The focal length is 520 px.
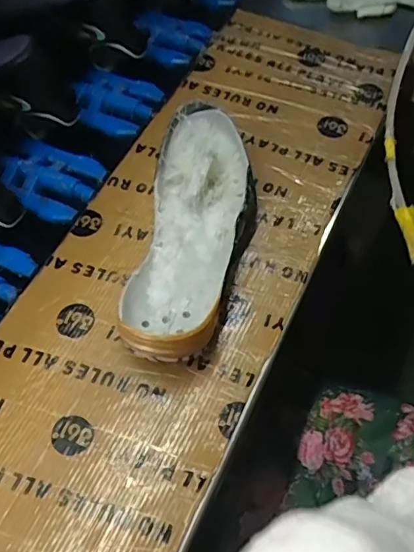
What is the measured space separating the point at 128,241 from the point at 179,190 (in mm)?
70

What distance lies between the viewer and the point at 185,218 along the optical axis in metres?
0.485

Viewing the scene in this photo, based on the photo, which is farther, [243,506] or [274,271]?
[243,506]

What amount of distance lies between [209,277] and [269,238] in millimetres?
82

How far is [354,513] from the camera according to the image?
22.9 cm

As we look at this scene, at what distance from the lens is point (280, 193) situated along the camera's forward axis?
0.544 meters

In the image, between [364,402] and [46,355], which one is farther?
[364,402]

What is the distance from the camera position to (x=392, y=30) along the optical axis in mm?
719

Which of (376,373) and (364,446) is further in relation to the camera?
(376,373)

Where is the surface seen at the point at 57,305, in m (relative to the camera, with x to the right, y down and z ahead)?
(-0.136, 0.027, 0.482)

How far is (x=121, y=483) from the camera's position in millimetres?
398

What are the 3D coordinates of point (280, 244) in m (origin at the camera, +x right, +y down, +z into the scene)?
(0.072, -0.031, 0.508)

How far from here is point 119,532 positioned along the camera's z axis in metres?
0.380

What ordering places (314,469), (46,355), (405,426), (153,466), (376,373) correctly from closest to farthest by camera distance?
(153,466)
(46,355)
(405,426)
(314,469)
(376,373)

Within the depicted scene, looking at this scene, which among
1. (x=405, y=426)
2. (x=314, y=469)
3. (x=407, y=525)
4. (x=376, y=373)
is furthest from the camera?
(x=376, y=373)

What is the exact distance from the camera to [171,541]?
377mm

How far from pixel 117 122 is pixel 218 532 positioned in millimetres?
491

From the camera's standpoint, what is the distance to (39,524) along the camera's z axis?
386 millimetres

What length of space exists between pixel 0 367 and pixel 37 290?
0.078 meters

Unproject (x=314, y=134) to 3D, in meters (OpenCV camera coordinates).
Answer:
(0.121, -0.158, 0.588)

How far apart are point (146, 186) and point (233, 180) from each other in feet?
0.303

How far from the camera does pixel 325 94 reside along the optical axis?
62.8cm

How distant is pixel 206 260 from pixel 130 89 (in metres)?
0.322
